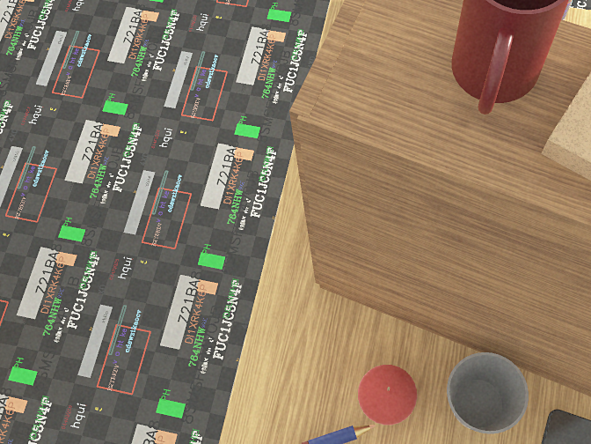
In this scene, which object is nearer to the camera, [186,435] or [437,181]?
[437,181]

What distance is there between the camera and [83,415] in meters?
1.843

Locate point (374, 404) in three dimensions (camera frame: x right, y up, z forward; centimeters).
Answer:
(8.7, -20.0, 89.6)

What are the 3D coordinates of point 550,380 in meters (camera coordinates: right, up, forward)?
(0.297, -0.184, 0.946)

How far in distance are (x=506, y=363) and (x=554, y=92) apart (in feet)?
1.245

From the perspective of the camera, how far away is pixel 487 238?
657 mm

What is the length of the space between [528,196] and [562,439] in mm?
451

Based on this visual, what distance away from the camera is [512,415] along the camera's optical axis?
88.6 centimetres

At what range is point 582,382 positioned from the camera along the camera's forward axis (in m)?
0.902

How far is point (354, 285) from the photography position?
0.937m

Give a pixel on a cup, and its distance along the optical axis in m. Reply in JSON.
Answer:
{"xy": [487, 393], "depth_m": 0.943}

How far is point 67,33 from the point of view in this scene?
2226mm

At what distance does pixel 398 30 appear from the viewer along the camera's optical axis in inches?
24.85

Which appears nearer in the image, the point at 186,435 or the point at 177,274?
the point at 186,435

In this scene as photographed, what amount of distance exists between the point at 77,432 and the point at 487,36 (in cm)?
154.8

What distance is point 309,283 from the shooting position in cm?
101.1

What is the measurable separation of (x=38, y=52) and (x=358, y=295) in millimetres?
1555

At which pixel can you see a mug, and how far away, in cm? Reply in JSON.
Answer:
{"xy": [503, 34], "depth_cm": 51.3}
